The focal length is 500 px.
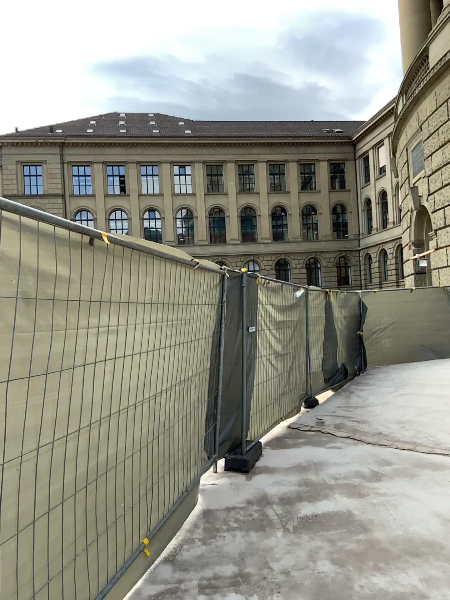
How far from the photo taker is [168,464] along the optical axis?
3582 mm

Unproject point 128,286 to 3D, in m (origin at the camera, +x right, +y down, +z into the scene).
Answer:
(-0.53, -0.07, 2.75)

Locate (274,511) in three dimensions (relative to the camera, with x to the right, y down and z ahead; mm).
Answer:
(370, 1631, 3840)

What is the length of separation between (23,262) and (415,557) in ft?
9.36

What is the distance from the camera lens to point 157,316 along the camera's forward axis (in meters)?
3.21

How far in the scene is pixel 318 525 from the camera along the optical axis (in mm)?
3574

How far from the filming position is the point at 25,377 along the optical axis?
6.27 feet

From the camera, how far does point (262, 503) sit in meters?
3.98

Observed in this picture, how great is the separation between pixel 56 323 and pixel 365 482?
3399mm

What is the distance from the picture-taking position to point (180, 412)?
3848 mm

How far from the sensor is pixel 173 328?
3.57 meters

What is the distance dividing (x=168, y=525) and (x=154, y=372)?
116 cm

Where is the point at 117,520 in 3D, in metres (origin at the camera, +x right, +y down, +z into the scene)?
(-0.60, 1.22, 2.75)

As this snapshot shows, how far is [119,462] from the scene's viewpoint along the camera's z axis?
2750 mm

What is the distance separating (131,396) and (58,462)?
747 millimetres

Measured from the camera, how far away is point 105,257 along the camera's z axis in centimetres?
248

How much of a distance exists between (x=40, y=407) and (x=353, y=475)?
11.4 ft
